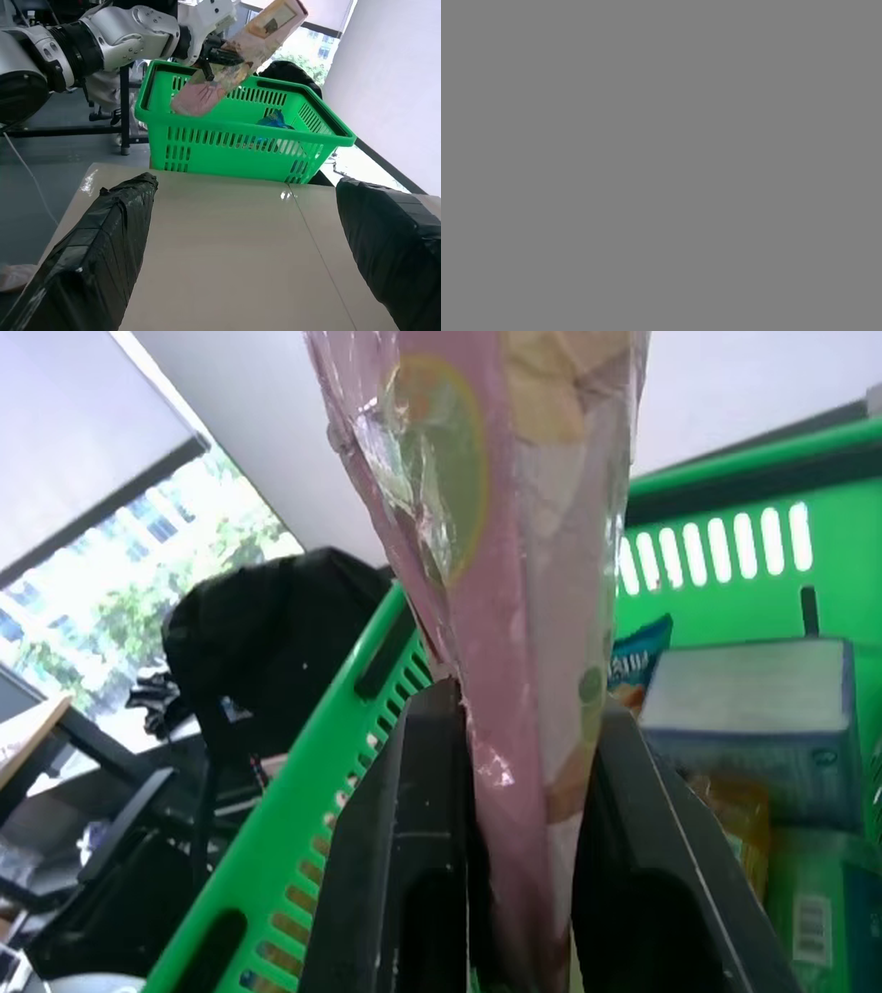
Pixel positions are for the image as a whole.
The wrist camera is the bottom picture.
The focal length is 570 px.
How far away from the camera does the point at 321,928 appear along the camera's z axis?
0.056 metres

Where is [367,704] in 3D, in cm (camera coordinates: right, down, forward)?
(-4.0, 2.3, 31.1)

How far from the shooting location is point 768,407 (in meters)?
0.548

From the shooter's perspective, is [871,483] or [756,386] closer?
[871,483]

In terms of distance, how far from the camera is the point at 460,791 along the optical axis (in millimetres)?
63

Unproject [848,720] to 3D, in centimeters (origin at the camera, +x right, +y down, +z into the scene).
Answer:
(16.4, 2.3, 22.5)

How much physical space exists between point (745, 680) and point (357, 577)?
64.5cm

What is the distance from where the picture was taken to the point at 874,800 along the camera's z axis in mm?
259

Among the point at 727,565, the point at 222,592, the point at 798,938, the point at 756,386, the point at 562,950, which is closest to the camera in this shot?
the point at 562,950

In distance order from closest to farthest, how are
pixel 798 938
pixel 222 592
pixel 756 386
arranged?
pixel 798 938 < pixel 756 386 < pixel 222 592

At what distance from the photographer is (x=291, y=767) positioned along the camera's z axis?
0.273 metres

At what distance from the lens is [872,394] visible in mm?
505

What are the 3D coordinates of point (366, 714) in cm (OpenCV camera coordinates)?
(-4.0, 2.8, 30.8)

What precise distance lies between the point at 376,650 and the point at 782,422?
492 mm

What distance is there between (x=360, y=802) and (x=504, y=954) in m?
0.024

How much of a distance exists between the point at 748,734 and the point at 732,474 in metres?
0.124

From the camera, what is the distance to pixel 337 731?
29.4cm

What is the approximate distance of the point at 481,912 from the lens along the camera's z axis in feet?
0.214

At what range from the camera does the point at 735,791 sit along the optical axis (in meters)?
0.261

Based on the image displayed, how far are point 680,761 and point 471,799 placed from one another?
0.240 meters

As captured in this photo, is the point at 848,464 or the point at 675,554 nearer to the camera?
the point at 848,464

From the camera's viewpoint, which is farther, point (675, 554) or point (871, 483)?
point (675, 554)
